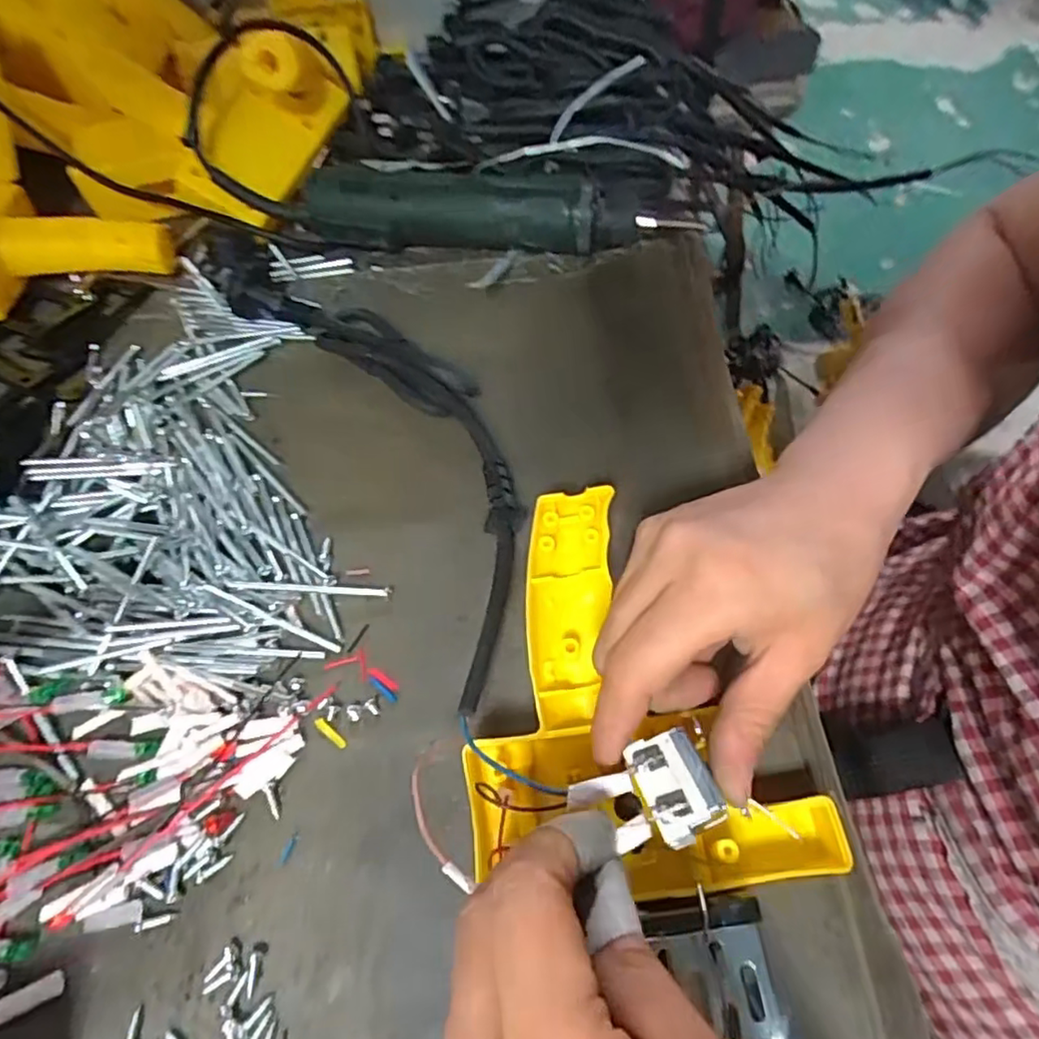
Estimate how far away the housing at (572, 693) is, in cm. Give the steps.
Edges: (541, 496), (849, 871)
Actual size across the line of sight ≈ 19.4 cm
Size in the image = √((849 - 541)² + (871 - 496)²) = 485 px
Focal length ≈ 620 px
Depth = focal length · actual size / size in the image = 620 · 19.4 / 485 = 24.8 cm
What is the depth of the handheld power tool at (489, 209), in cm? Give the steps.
Edges: (297, 203), (635, 217)
Actual size across the line of sight ≈ 21.4 cm
Size in the image = √((635 - 297)² + (217 - 203)²) = 338 px
Depth = focal length · actual size / size in the image = 620 · 21.4 / 338 = 39.3 cm
